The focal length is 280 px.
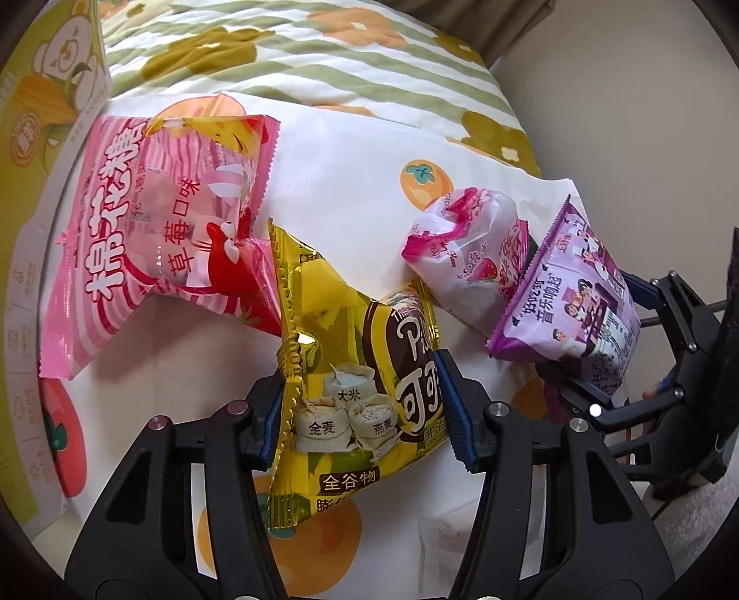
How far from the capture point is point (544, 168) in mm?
734

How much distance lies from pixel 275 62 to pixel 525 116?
33.04 inches

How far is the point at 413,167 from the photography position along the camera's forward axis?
19.4 cm

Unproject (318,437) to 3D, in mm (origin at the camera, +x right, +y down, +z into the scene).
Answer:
(-14, 43, 70)

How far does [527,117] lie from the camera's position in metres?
0.770

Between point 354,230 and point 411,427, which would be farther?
point 354,230

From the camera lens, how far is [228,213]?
0.266ft

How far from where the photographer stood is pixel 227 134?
88mm

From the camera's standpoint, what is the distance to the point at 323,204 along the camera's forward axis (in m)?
0.158

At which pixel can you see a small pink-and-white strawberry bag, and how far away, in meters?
(467,259), 0.126 meters

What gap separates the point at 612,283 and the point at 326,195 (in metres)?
0.182

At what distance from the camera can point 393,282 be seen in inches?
6.31

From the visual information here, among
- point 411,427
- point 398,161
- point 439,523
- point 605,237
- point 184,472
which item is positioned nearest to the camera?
point 184,472

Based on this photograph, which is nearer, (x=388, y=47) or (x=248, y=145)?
(x=248, y=145)

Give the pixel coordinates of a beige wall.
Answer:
[647, 93]

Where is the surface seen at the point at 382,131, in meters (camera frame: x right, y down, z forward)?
(0.010, -0.114, 0.195)

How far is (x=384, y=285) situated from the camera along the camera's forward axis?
15.8 centimetres

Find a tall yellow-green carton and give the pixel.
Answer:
[37, 102]

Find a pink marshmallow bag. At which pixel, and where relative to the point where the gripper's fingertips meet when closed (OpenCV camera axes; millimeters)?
[157, 240], offset (-59, -47, -67)

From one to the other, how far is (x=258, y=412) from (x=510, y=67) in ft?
4.249

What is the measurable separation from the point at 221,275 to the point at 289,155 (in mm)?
110
